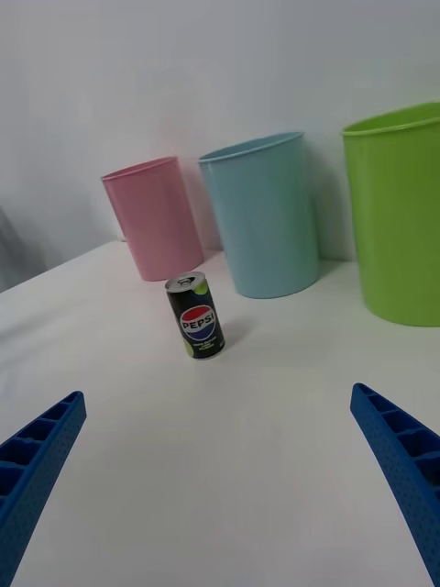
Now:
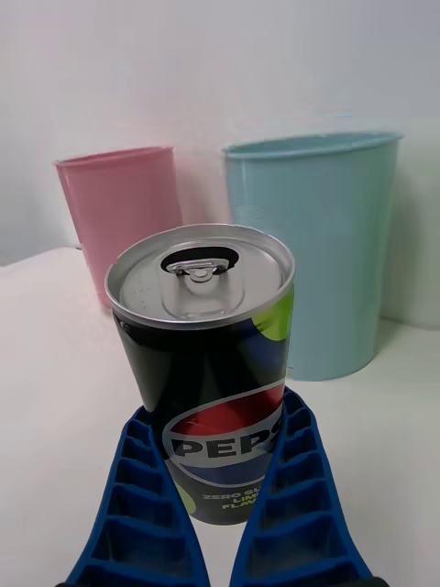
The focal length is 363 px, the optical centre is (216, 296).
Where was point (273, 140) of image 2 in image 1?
[238, 145]
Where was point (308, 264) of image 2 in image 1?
[253, 220]
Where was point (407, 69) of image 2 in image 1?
[311, 91]
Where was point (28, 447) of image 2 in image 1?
[101, 346]
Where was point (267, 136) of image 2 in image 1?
[238, 141]
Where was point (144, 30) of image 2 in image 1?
[152, 79]
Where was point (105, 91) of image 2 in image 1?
[131, 121]
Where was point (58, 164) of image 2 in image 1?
[103, 179]
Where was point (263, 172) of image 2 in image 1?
[218, 169]
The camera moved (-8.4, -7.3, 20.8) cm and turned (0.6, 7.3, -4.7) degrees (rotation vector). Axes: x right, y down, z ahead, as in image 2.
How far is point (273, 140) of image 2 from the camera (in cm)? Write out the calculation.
Match in image 1: (238, 145)
Lens distortion: small
Corrected for the turn = (238, 145) rotated by (-0.6, -7.3, 4.7) degrees = (204, 150)
Parallax in x = 204 - 273 = -69 px
Pixels from centre = 204 - 216 = -12 px
Depth = (focal length · move right - pixels from centre · move ahead) / parallax = (363 · (-8.4) - (-12) · 20.8) / (-69) = (-3049.2 - (-249.6)) / (-69) = -2799.6 / (-69) = 40.6 cm
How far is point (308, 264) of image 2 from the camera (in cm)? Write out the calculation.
Match in image 1: (253, 220)
Lens distortion: small
Corrected for the turn = (253, 220) rotated by (-0.6, -7.3, 4.7) degrees = (213, 226)
Parallax in x = 213 - 308 = -95 px
Pixels from centre = 213 - 216 = -3 px
Depth = (focal length · move right - pixels from centre · move ahead) / parallax = (363 · (-8.4) - (-3) · 20.8) / (-95) = (-3049.2 - (-62.4)) / (-95) = -2986.8 / (-95) = 31.4 cm
